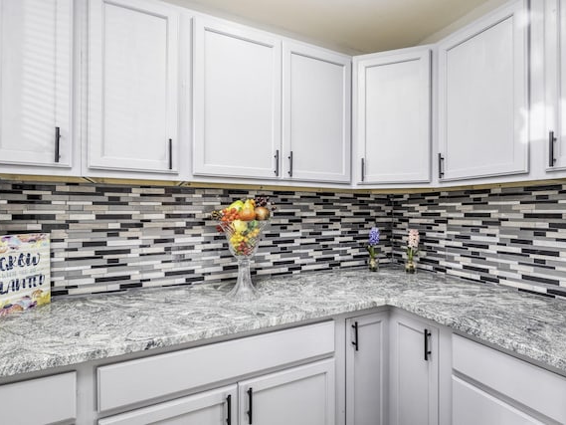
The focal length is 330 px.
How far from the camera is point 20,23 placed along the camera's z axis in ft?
3.86

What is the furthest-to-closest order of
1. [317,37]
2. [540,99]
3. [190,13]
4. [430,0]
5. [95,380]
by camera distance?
[317,37]
[430,0]
[190,13]
[540,99]
[95,380]

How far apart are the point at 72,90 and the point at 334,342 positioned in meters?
1.45

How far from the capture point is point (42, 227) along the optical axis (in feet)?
4.86

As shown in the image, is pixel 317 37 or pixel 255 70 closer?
pixel 255 70

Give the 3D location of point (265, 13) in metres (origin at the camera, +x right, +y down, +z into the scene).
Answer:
(-0.10, -1.13, 1.88)

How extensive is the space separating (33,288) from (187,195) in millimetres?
750

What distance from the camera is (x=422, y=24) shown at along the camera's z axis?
1.93 meters

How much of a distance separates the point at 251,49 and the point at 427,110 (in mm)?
931

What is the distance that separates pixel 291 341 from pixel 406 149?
3.69ft

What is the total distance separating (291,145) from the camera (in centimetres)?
166

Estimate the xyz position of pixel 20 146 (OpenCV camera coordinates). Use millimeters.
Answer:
(-915, -229, 1176)

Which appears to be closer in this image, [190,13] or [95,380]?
[95,380]

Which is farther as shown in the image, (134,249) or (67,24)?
(134,249)

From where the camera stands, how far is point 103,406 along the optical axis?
1029 millimetres

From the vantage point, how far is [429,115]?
5.50 feet

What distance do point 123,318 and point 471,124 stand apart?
5.52 feet

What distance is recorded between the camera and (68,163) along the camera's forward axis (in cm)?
125

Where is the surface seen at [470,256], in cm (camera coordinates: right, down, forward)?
(107, 25, 186)

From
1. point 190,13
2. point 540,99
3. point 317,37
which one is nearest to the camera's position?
point 540,99

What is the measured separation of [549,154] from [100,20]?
1.76m

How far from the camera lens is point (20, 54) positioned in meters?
1.17

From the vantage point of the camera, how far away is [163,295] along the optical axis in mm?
1593
